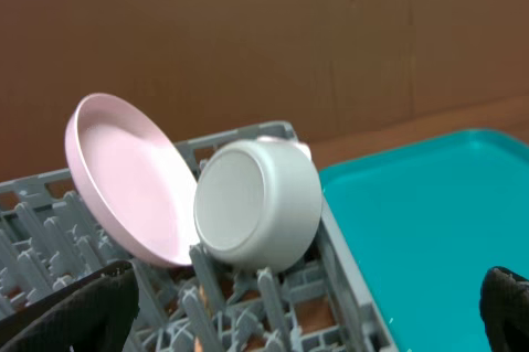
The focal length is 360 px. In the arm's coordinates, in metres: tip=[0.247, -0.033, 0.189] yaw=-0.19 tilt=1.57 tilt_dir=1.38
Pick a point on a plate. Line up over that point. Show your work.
Plate: pixel (123, 193)
Where the gripper would land: below the image
Gap right in the image ≈ -0.187 m
Gap up in the image ≈ 0.208 m
Image right, in the arm's axes = (cos(yaw), sin(yaw)) = (cos(-0.19), sin(-0.19)) = (0.982, -0.189)
Image up, in the arm's axes = (-sin(yaw), cos(yaw)) = (0.189, 0.982)
Move = gap right × image right + gap up × image up = -0.187 × (0.982, -0.189) + 0.208 × (0.189, 0.982) = (-0.144, 0.240) m
New position = tip + move = (0.247, -0.033) + (-0.144, 0.240) = (0.103, 0.207) m
Distance to move = √((-0.144)² + 0.240²) = 0.280 m
Lined up before moving (within 0.02 m)? 0.280 ≥ 0.02, so no
